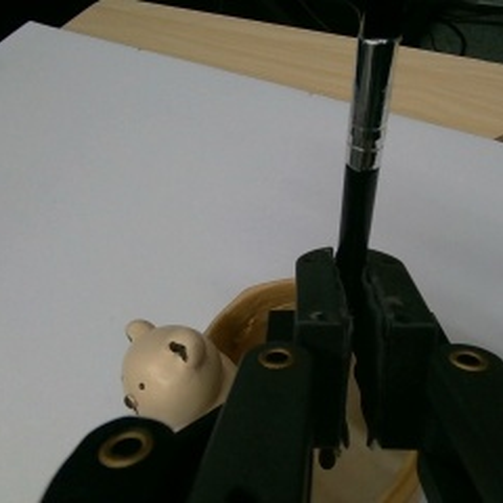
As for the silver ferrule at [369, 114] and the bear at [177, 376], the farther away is the bear.
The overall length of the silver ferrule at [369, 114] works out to 2 centimetres.
